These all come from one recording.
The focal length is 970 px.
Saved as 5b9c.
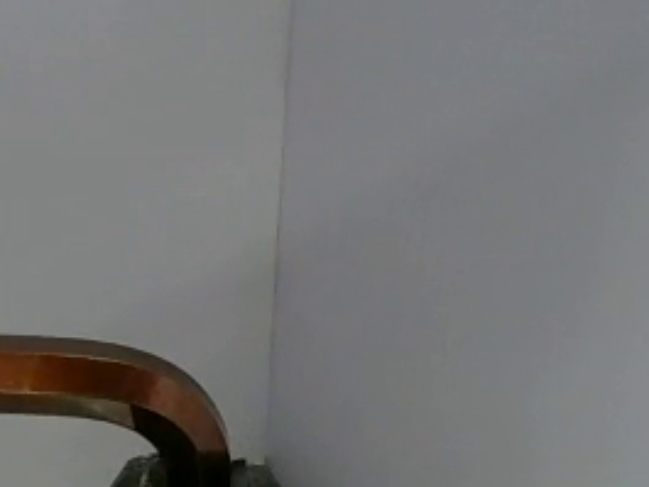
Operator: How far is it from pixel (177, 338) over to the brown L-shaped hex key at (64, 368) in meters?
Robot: 0.279 m
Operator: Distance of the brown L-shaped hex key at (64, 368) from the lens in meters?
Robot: 0.129 m
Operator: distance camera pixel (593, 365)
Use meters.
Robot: 0.281 m
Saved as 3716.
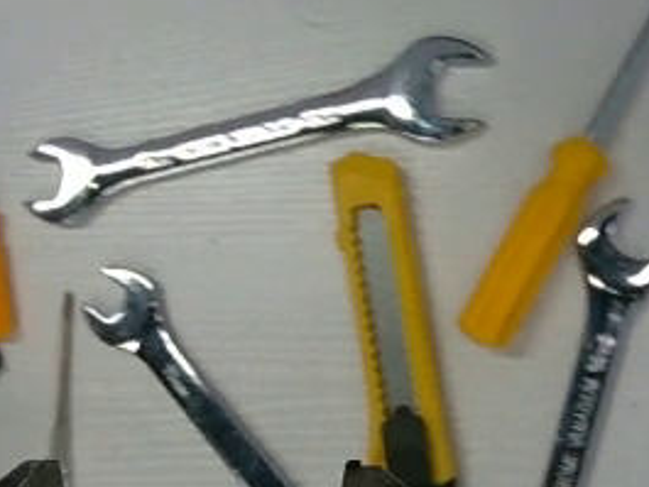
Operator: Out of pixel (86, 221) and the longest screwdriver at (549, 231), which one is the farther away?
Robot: pixel (86, 221)
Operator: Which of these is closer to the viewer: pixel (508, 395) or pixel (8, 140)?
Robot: pixel (508, 395)
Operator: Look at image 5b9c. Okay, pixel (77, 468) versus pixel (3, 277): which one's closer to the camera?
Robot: pixel (3, 277)
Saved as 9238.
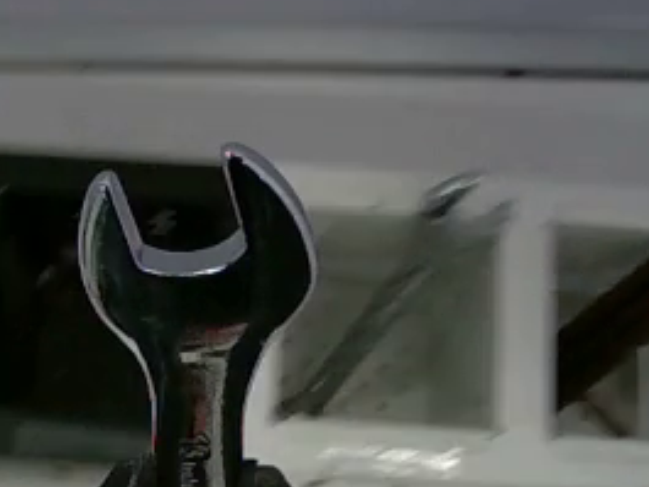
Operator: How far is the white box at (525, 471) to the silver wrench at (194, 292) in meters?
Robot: 0.229 m
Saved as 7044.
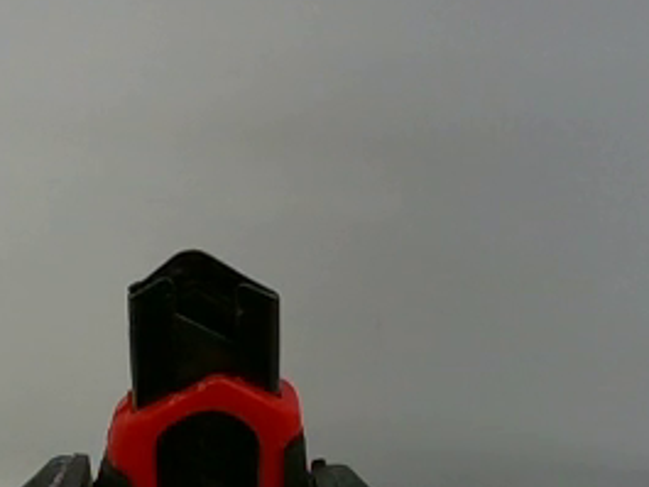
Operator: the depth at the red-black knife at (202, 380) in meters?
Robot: 0.130 m
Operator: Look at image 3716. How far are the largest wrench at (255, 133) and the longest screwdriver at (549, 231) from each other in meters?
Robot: 0.105 m
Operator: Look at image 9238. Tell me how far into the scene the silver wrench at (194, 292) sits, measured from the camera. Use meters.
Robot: 0.122 m
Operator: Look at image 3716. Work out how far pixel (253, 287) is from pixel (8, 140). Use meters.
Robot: 0.116 m
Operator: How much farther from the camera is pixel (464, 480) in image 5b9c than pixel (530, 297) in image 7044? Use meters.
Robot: 0.052 m
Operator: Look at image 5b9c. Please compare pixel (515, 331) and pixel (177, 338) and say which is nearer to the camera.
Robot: pixel (515, 331)
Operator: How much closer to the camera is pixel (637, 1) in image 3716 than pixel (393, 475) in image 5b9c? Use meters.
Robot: 0.081 m
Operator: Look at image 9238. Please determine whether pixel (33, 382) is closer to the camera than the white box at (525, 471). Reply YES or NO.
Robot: NO
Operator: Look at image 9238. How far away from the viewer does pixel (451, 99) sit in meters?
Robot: 0.511 m
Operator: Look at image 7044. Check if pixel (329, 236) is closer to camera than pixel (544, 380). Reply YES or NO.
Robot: YES
